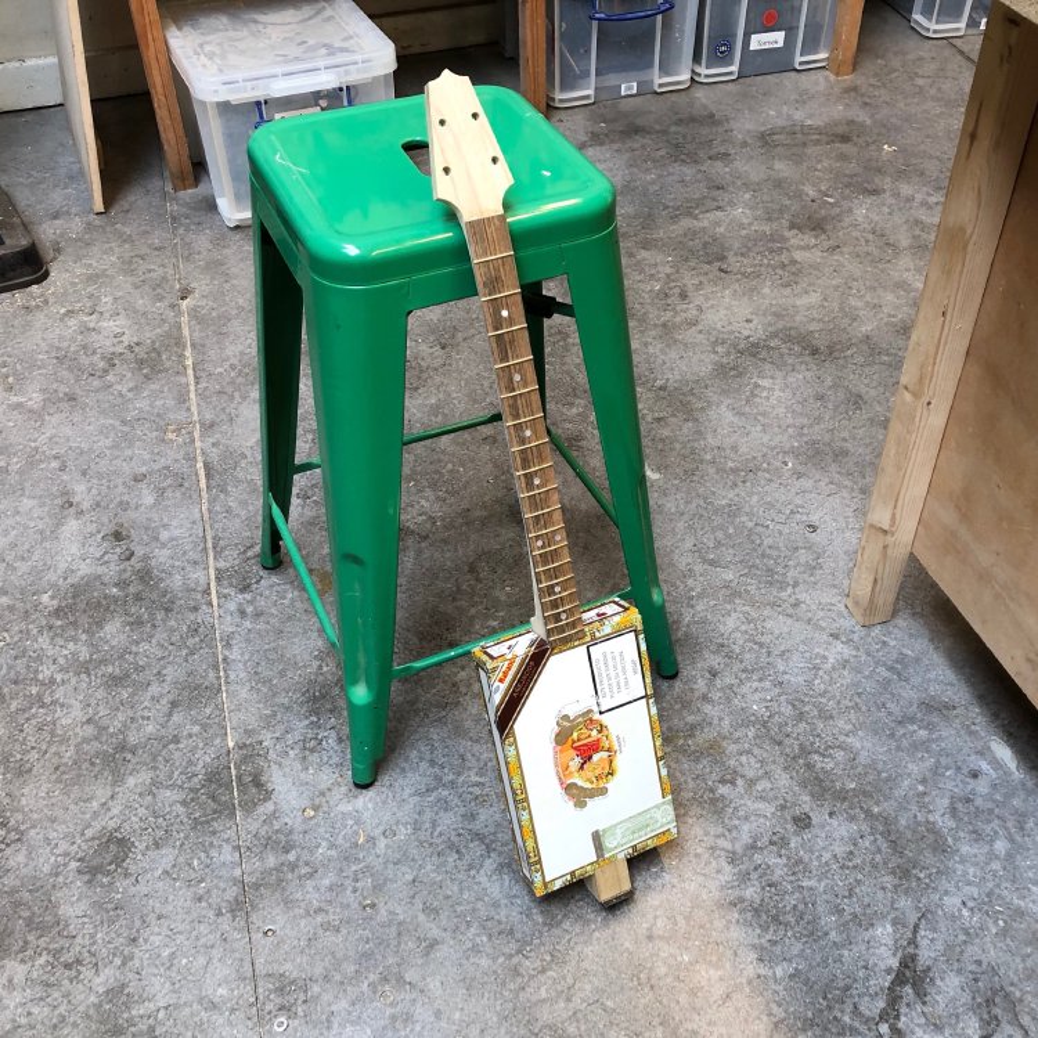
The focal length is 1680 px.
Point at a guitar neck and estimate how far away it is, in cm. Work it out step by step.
Pixel: (526, 426)
Endpoints: (485, 219), (563, 642)
Size in the image = √((563 - 485)² + (642 - 219)²) = 430 px
Physical size ≈ 44.3 cm
Distance = focal length · physical size / size in the image = 1680 · 44.3 / 430 = 173.1 cm
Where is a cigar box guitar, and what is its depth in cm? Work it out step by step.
Pixel: (563, 648)
Endpoints: (447, 72), (608, 897)
Size in the image = √((608 - 447)² + (897 - 72)²) = 841 px
Physical size ≈ 89.1 cm
Distance = focal length · physical size / size in the image = 1680 · 89.1 / 841 = 178.0 cm
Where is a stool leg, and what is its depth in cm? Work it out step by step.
Pixel: (360, 486)
Endpoints: (356, 291), (368, 785)
Size in the image = √((368 - 356)² + (785 - 291)²) = 494 px
Physical size ≈ 50.8 cm
Distance = focal length · physical size / size in the image = 1680 · 50.8 / 494 = 172.8 cm
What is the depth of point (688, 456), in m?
2.47
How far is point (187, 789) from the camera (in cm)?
197.8
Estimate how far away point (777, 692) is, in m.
2.09
